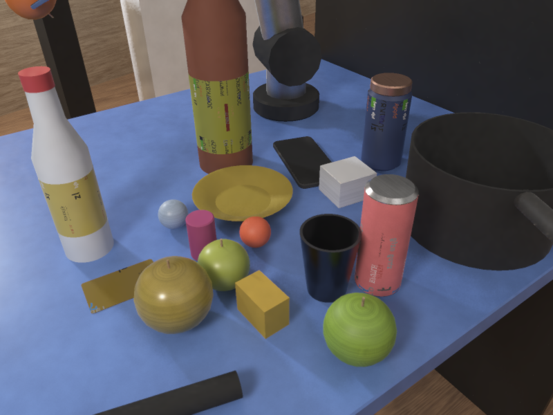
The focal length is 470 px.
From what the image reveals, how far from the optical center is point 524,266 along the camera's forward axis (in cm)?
56.6

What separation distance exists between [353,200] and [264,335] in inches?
10.52

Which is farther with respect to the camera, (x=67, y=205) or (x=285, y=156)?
(x=285, y=156)

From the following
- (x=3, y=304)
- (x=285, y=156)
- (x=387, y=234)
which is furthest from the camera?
(x=285, y=156)

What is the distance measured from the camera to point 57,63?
2.001 metres

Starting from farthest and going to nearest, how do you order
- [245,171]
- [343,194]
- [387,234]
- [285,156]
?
[285,156]
[245,171]
[343,194]
[387,234]

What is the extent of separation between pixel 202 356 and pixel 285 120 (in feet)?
1.774

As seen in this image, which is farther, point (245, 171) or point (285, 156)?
point (285, 156)

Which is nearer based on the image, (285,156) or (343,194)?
(343,194)

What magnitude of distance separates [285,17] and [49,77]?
0.462 m

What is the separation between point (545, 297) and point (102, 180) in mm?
833

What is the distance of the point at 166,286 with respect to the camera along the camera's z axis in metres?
0.453

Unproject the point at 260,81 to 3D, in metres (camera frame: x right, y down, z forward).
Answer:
(-0.036, -0.289, 1.081)

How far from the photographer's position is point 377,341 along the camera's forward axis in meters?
0.422

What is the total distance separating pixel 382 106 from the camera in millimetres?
688

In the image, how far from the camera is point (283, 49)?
32.67 inches

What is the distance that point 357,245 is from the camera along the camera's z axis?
48.3 cm

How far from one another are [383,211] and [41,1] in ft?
1.922

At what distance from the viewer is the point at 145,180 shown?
741 mm

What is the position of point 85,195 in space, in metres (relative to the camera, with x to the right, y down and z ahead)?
(-0.219, -0.014, 0.541)

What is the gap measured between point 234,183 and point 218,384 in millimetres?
358

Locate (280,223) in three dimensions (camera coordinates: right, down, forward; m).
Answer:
(0.006, 0.021, 0.646)

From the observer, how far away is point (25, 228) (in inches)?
25.34
